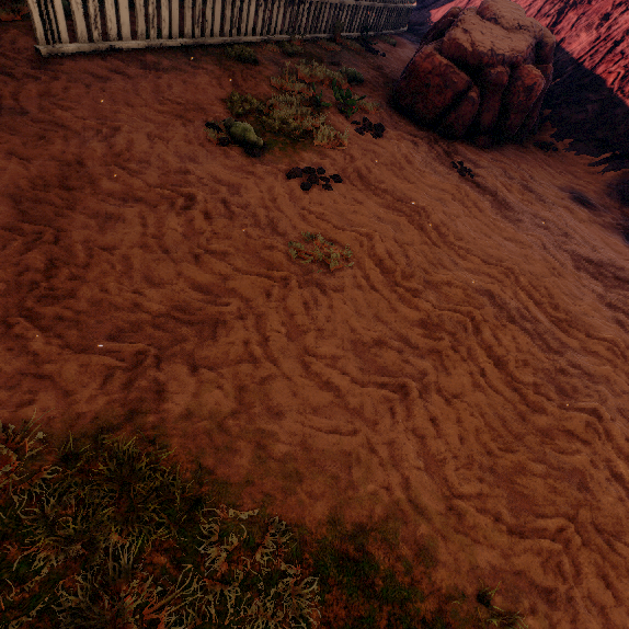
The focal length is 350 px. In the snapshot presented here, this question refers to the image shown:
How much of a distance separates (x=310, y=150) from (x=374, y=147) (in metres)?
1.42

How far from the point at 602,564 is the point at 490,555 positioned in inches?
33.1

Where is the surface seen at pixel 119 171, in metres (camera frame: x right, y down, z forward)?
(-1.94, -1.42, 3.51)

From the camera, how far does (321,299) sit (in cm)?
317

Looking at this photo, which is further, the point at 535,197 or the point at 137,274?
the point at 535,197

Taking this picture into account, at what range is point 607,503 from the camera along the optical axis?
8.65 ft

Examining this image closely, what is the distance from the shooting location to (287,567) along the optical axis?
1801 millimetres

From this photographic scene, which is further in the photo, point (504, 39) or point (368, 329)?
point (504, 39)

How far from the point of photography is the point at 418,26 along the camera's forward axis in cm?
1546

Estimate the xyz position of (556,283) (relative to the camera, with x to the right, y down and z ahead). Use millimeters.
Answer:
(3193, -405, 4703)

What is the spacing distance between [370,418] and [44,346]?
220cm

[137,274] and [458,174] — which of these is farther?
[458,174]

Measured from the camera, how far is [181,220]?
10.9 ft

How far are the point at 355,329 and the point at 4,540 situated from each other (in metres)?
2.50

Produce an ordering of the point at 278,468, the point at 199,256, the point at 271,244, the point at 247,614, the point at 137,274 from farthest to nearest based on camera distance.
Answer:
1. the point at 271,244
2. the point at 199,256
3. the point at 137,274
4. the point at 278,468
5. the point at 247,614

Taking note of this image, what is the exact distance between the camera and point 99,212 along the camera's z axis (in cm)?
311

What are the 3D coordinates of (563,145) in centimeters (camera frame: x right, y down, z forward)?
(623, -422, 900)

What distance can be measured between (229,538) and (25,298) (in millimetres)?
2075

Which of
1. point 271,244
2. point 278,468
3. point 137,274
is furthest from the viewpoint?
point 271,244

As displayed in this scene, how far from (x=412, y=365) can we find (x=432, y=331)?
537 millimetres

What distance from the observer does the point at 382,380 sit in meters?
2.78

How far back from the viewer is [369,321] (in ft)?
10.5

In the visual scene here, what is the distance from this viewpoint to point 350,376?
8.93 feet
